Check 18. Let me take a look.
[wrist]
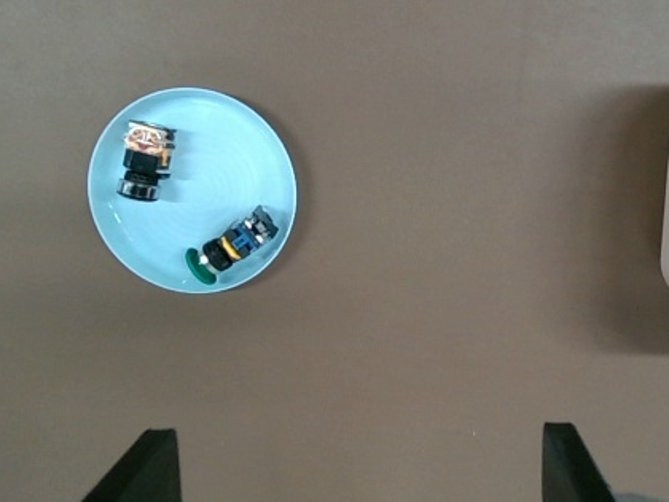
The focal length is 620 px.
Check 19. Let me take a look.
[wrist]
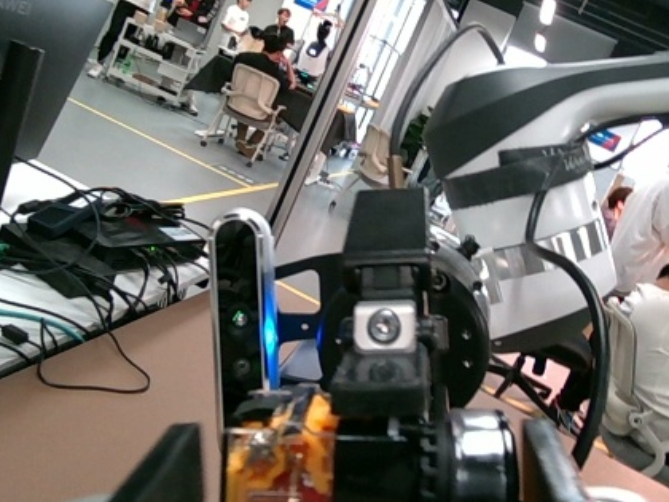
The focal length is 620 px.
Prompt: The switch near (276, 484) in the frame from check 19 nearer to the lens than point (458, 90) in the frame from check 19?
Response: yes

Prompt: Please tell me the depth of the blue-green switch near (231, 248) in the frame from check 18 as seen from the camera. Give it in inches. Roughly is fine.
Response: 22 inches

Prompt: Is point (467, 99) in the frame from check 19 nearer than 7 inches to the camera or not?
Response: no

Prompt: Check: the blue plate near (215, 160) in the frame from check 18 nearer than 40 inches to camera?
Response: yes

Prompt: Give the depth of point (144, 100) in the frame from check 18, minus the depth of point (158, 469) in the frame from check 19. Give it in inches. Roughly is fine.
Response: 16 inches

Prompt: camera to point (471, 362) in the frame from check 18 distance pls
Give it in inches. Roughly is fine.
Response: 23 inches

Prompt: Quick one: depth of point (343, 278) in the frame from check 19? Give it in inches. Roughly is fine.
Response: 7 inches

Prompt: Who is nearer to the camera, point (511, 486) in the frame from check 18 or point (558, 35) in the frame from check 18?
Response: point (558, 35) in the frame from check 18

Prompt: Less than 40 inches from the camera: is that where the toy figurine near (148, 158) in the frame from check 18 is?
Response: yes

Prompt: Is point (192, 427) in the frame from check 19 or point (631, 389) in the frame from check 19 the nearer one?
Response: point (192, 427) in the frame from check 19

